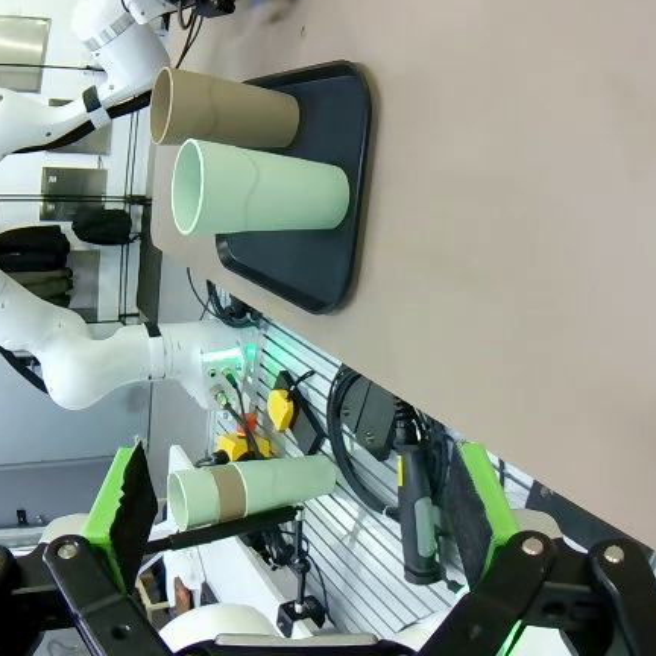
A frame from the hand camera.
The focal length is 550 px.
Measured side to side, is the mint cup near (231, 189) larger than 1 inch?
Yes

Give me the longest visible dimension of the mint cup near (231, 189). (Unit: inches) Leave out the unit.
6.8

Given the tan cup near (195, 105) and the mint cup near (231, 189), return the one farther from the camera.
tan cup

